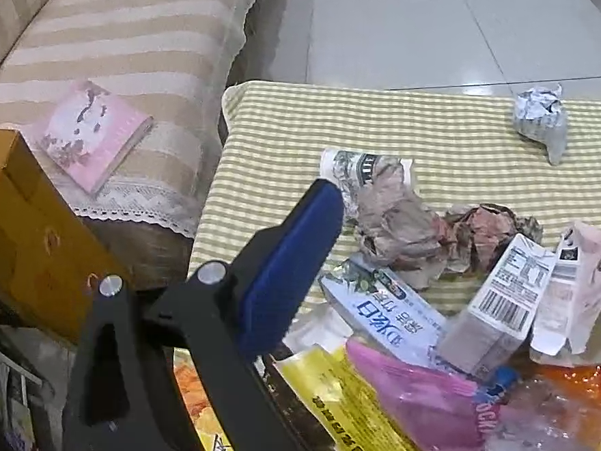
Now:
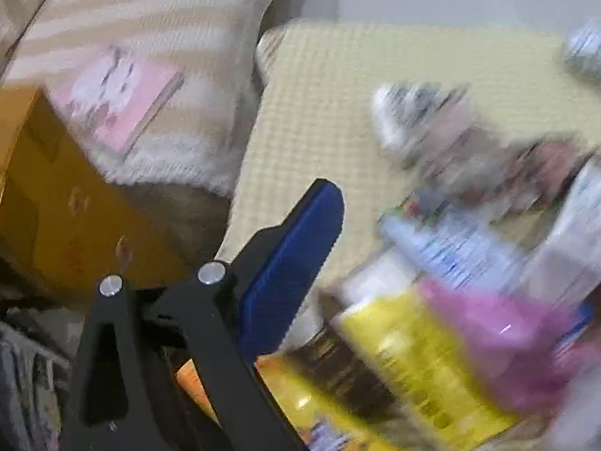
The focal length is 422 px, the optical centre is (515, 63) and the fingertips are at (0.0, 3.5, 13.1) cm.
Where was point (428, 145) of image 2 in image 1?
[364, 213]
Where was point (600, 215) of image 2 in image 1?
[527, 283]
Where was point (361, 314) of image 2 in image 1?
[301, 362]
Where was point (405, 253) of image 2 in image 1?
[342, 311]
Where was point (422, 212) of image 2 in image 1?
[358, 274]
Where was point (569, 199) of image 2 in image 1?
[497, 268]
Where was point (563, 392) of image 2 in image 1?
[479, 448]
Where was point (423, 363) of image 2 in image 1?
[353, 411]
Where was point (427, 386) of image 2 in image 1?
[357, 431]
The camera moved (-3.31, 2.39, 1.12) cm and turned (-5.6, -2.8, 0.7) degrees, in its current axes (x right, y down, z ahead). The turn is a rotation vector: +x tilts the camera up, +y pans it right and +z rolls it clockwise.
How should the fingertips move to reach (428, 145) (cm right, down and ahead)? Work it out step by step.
Match in image 1: (364, 213)
Lens distortion: too large to triangulate
Estimated depth ≈ 26.5 cm
Right of the camera ≈ -5.6 cm
Down from the camera ≈ 5.3 cm
From the fingertips = (right, down, depth) − fingertips = (-5.6, 5.3, 26.5) − (0.0, 3.5, 13.1) = (-5.6, 1.8, 13.4) cm
Between the fingers? no
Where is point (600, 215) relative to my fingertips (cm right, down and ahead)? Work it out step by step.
Match in image 1: (527, 283)
Lens distortion: too large to triangulate
Estimated depth ≈ 24.2 cm
Right of the camera ≈ 5.2 cm
Down from the camera ≈ 9.3 cm
From the fingertips = (right, down, depth) − fingertips = (5.2, 9.3, 24.2) − (0.0, 3.5, 13.1) = (5.2, 5.8, 11.1) cm
Between the fingers? no
